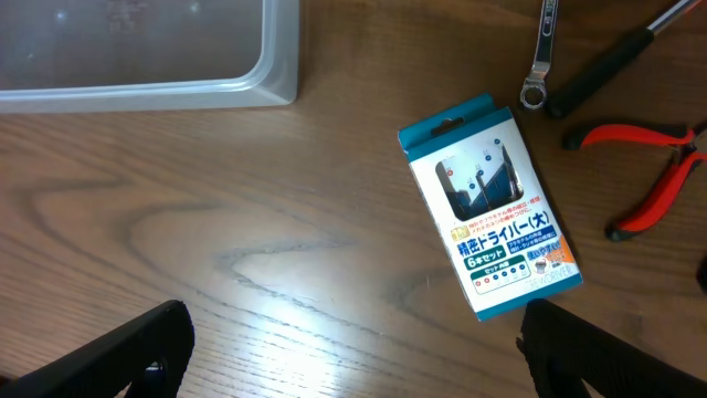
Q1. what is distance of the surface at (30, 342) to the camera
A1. about 0.319 meters

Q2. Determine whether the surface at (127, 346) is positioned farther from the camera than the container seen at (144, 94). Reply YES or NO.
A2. NO

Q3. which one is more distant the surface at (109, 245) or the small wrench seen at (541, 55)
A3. the surface at (109, 245)

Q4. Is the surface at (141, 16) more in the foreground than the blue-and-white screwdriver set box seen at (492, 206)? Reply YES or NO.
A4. NO

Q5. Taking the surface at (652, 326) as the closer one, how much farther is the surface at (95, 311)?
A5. about 0.052 meters

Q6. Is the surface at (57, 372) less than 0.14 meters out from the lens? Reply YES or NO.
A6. YES

